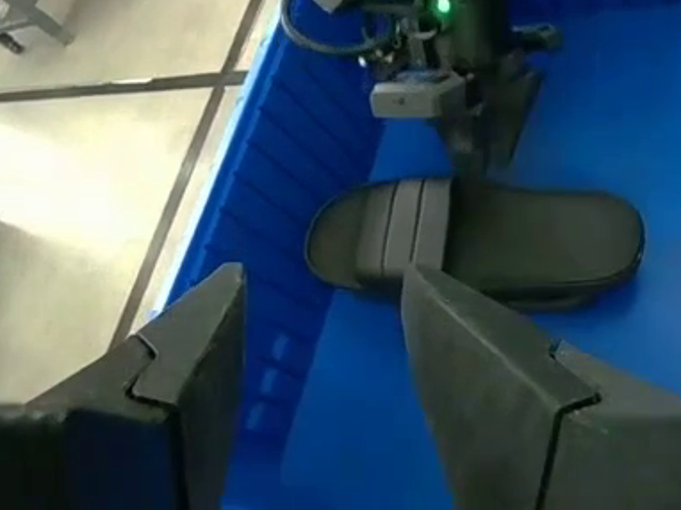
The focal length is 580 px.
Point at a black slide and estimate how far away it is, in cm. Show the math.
Pixel: (539, 248)
Endpoints: (311, 228), (641, 256)
Size in pixels = sqrt((641 - 311)^2 + (256 - 228)^2) = 331 px
Physical size: about 25.8 cm
Distance from the camera = focal length * physical size / size in pixels = 580 * 25.8 / 331 = 45.2 cm
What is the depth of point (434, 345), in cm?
8.9
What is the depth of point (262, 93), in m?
0.505
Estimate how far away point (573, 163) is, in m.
0.509
